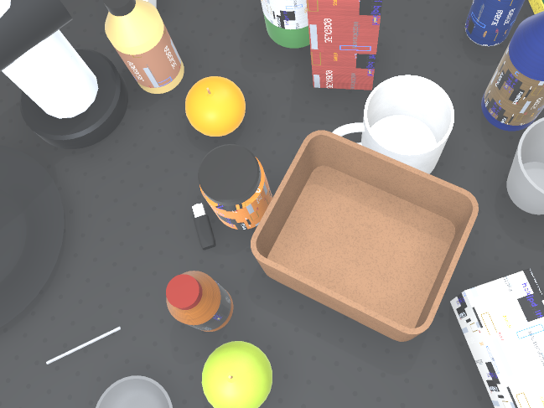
Operator: Please compare the bottle seen at 199,301 and the mug seen at 406,121 and say which is nearer to the camera.
Robot: the bottle
Operator: Where along the depth axis is the bin seen at 365,234, counting from the camera?
Robot: approximately 618 millimeters
Operator: Does the surface at 397,126 appear deeper in the image than the surface at 526,49? True or false?
Robot: true
Operator: Give the depth of the surface at 360,75 relative to the camera.
Robot: approximately 644 millimeters
Operator: Checking: how far is the surface at 402,121 from my camera right now?
Robot: approximately 653 millimeters
Operator: Where along the depth axis is the surface at 82,136, counting from the camera?
Robot: approximately 662 millimeters
Operator: What is the distance between the surface at 402,121 and the mug seen at 406,121, measured point to point?
Robot: approximately 4 millimeters
Operator: how about the surface at 414,181, is it farther than 1000 millimeters from the camera
True or false?
Robot: false
